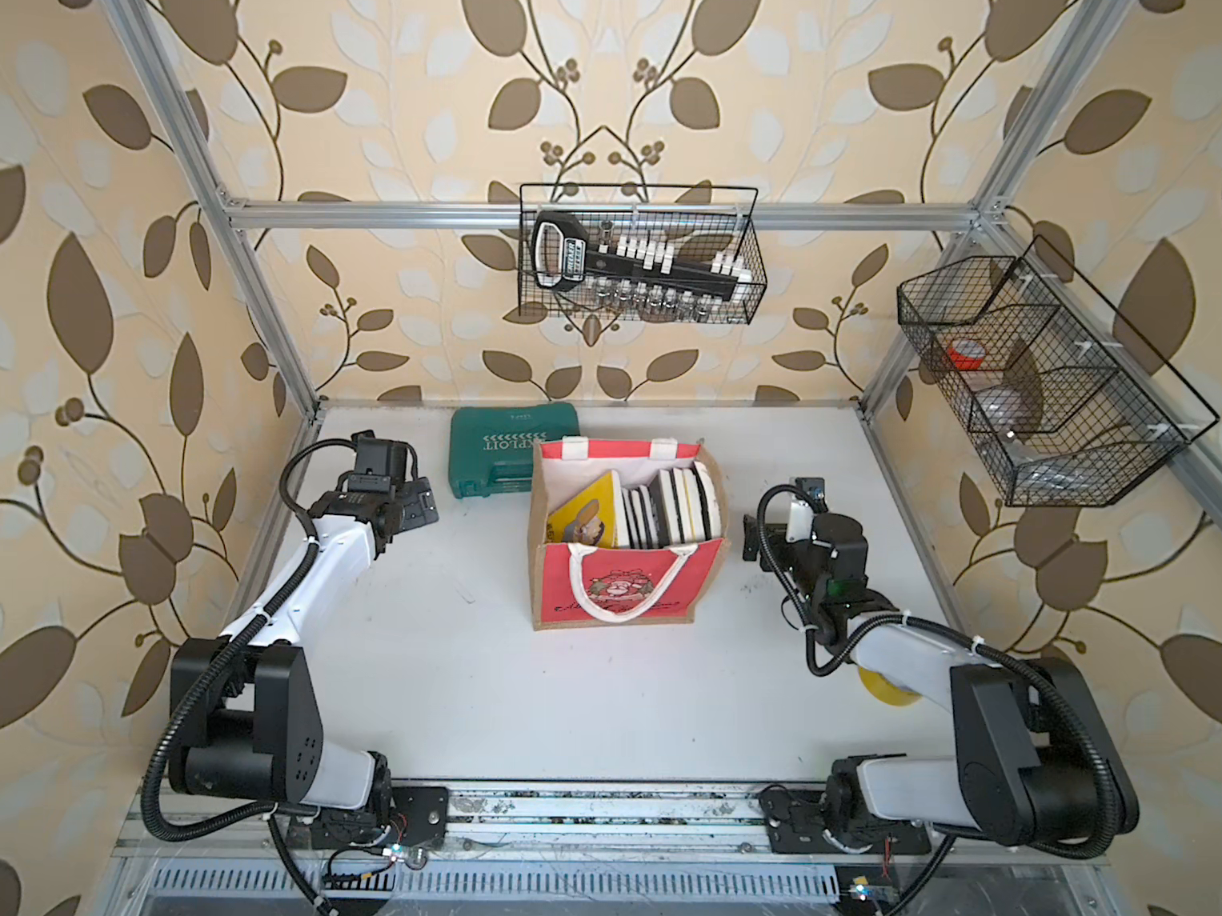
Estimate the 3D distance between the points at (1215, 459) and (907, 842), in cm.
54.2
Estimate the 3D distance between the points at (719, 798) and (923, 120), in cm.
97.7
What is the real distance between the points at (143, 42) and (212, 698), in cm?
81.6
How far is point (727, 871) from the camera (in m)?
0.72
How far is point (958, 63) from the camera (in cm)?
78.3
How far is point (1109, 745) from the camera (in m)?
0.44
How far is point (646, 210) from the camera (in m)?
0.91
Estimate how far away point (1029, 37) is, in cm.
76.1
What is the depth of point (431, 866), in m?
0.72
